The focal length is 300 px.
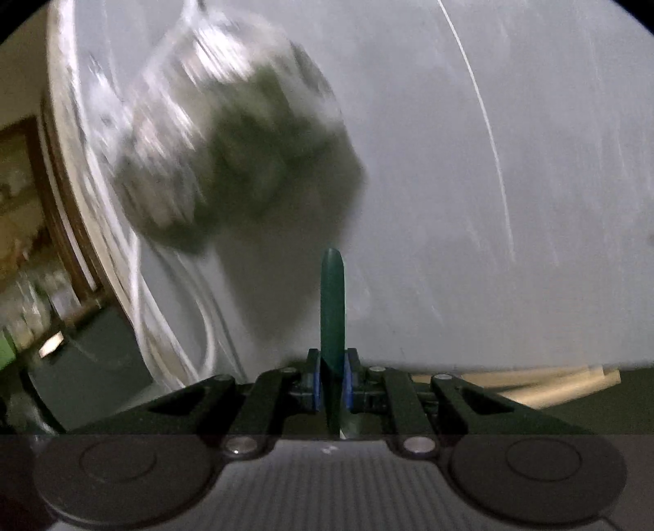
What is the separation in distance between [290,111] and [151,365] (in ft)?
1.405

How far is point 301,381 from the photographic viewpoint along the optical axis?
95mm

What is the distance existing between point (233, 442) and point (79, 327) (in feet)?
3.365

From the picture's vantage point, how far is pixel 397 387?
3.25 inches

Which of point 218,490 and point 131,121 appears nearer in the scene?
point 218,490

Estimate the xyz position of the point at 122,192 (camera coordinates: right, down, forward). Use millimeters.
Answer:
(-209, -91, 244)

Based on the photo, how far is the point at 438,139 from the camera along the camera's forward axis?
24.0 centimetres

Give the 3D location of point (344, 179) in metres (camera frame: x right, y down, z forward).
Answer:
(0.015, -0.109, 0.310)

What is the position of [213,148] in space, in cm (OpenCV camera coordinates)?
(-9.4, -10.8, 21.5)

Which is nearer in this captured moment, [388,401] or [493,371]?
[388,401]

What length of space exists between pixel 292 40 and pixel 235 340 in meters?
0.553

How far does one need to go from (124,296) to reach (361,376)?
1.971 ft

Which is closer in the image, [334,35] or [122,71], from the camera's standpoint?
[334,35]

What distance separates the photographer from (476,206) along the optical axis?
0.252 meters

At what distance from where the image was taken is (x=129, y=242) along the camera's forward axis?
0.515 m

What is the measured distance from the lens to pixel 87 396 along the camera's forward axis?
658 millimetres

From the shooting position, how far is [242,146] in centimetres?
22.4

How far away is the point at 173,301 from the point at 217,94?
0.508 m

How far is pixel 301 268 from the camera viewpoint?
1.331 feet

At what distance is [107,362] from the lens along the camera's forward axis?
743mm

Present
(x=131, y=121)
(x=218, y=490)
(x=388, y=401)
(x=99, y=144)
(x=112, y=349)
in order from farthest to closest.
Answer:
(x=112, y=349) > (x=99, y=144) > (x=131, y=121) > (x=388, y=401) > (x=218, y=490)

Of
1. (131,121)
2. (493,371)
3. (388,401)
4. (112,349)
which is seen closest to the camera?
(388,401)

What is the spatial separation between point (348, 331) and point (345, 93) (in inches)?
11.88
